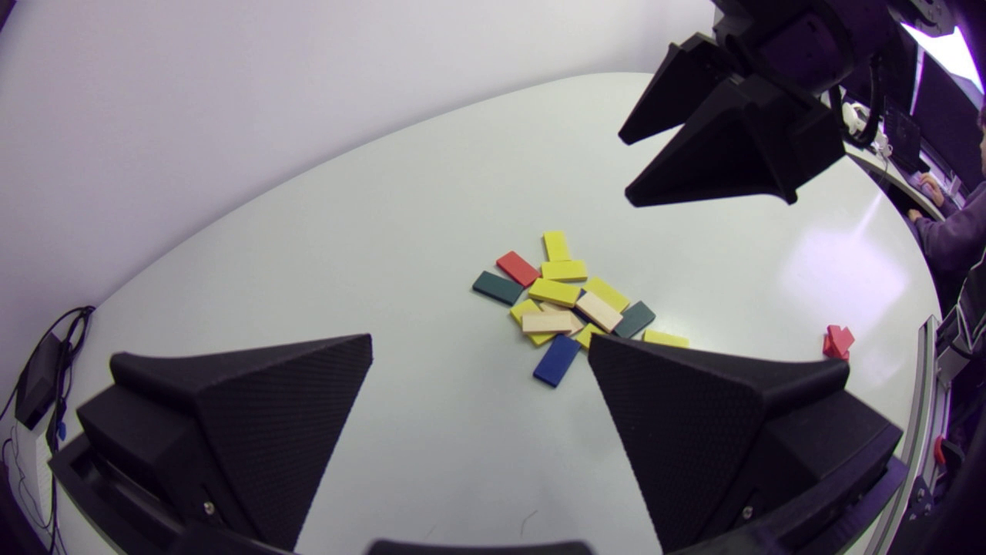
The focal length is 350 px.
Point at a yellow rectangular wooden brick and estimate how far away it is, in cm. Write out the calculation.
Pixel: (566, 270)
Edges: (541, 270), (586, 270)
Span in the image = 586 − 541 = 45 px
True span ≈ 4.3 cm
Depth = focal length × true span / span in the image = 350 × 4.3 / 45 = 33.4 cm
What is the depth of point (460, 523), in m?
0.181
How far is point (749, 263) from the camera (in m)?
0.303
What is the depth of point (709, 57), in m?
0.161
